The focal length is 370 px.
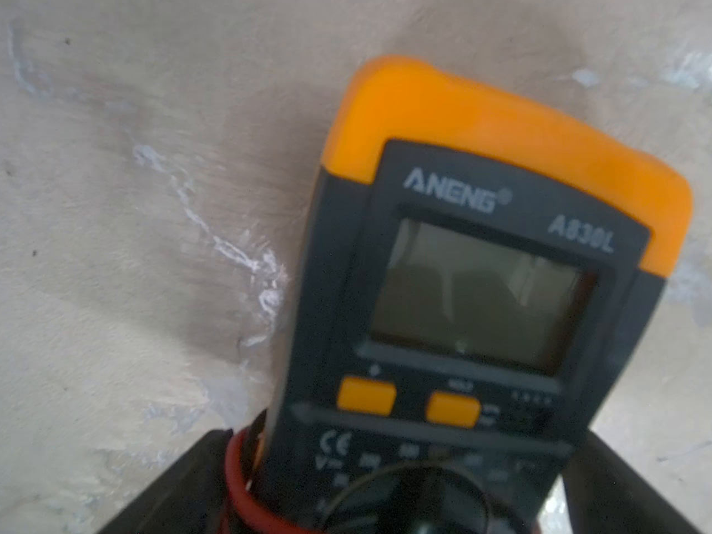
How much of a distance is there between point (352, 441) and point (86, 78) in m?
0.102

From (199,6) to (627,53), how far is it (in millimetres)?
101

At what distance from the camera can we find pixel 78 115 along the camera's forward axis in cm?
10.1

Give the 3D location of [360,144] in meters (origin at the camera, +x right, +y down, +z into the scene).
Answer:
(0.001, -0.018, 0.056)

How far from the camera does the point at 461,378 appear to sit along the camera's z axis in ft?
0.221

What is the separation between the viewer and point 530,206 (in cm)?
5.7

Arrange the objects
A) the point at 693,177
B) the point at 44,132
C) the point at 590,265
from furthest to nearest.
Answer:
the point at 44,132, the point at 693,177, the point at 590,265

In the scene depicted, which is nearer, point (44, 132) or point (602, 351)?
point (602, 351)

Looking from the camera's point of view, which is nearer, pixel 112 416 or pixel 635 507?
pixel 635 507

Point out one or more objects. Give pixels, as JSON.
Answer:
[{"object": "multimeter", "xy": [464, 272]}]

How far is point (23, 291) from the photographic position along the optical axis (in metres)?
0.122

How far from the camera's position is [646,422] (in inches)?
4.26

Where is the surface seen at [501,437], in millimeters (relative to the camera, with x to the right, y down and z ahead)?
(28, 31, 71)

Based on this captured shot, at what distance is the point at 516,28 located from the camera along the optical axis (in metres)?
0.078

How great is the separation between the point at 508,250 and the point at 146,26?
9.6 cm

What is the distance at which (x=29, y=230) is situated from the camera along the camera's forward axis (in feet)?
0.376

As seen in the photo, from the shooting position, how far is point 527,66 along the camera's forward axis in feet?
0.265

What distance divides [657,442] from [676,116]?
9.3 centimetres
